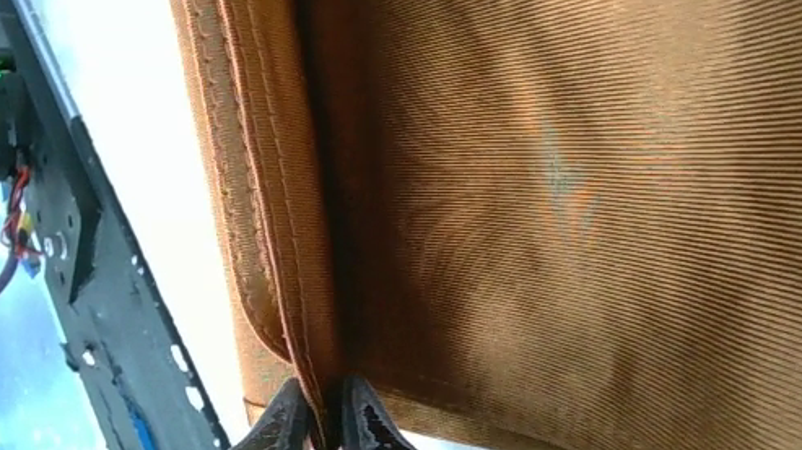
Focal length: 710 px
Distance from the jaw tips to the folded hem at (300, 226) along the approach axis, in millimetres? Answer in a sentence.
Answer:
In the pointing direction, the distance still to close between the jaws and the folded hem at (300, 226) is 23 mm.
